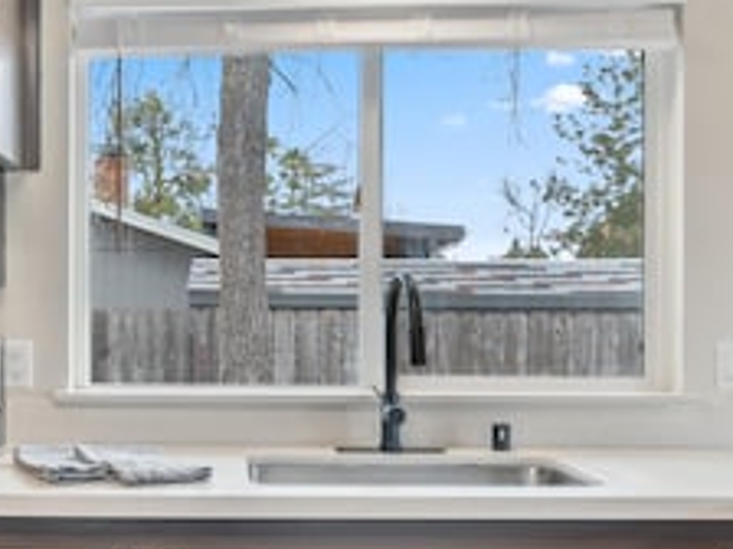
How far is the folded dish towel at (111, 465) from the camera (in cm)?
216.2
